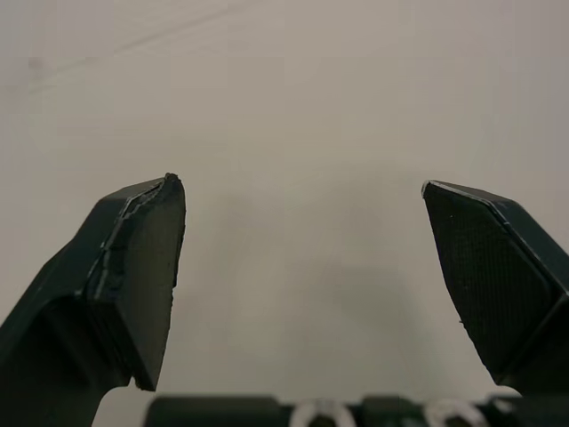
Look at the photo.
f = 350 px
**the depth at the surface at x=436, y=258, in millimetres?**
About 98 mm

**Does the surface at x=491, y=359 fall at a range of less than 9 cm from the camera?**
Yes

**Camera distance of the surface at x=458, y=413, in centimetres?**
About 4.6 cm

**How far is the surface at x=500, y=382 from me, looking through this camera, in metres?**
About 0.067 m

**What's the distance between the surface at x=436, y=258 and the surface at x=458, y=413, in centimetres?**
About 5.8 cm

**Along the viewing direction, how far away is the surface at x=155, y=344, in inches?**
About 2.7 in

